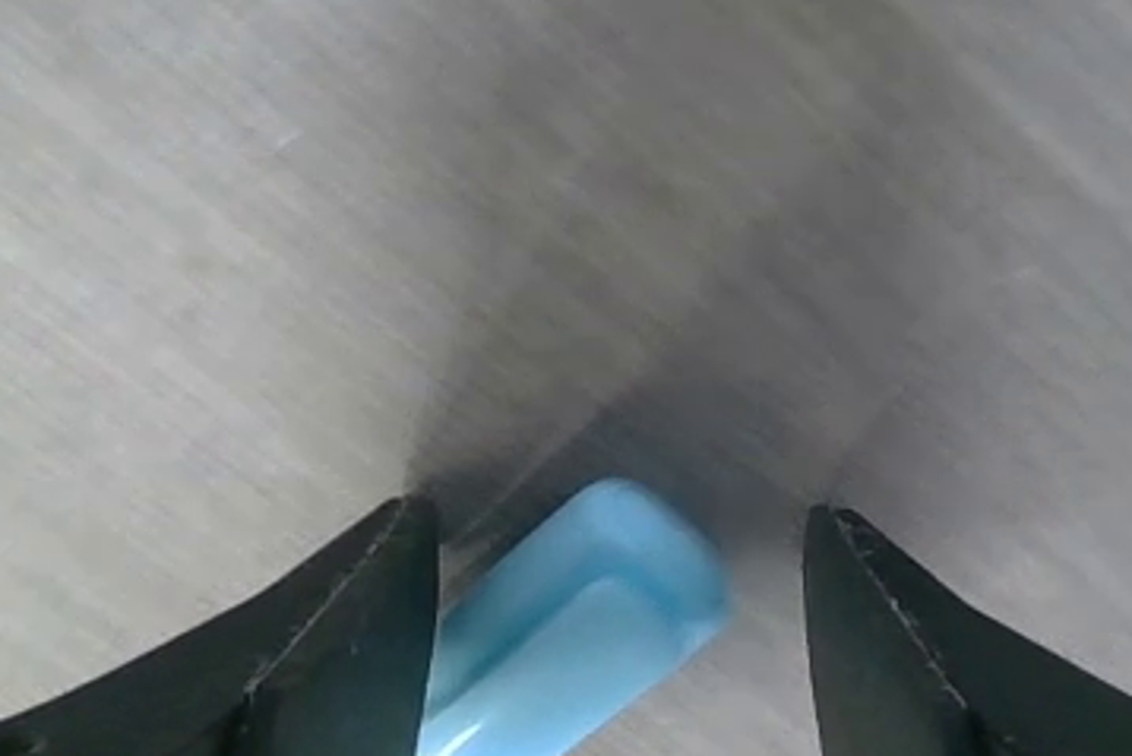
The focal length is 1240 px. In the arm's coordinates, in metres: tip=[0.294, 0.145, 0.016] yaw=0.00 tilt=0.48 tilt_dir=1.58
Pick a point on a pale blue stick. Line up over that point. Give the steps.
Pale blue stick: at (570, 637)
Going straight down, the gripper lands at: (614, 527)
Offset right in the image: about -0.005 m
Offset up in the image: about -0.005 m
Image right, in the arm's axes = (cos(yaw), sin(yaw)) = (cos(0.00), sin(0.00)) = (1.000, 0.000)
Image up, in the arm's axes = (-sin(yaw), cos(yaw)) = (0.000, 1.000)
Move = offset right * image right + offset up * image up = -0.005 * (1.000, 0.000) + (-0.005) * (0.000, 1.000) = (-0.005, -0.005) m
Target = tip + move = (0.294, 0.145) + (-0.005, -0.005) = (0.289, 0.140) m
Distance to move = sqrt((-0.005)^2 + (-0.005)^2) = 0.007 m
Lined up already (within 0.02 m)? 0.007 < 0.02, so yes
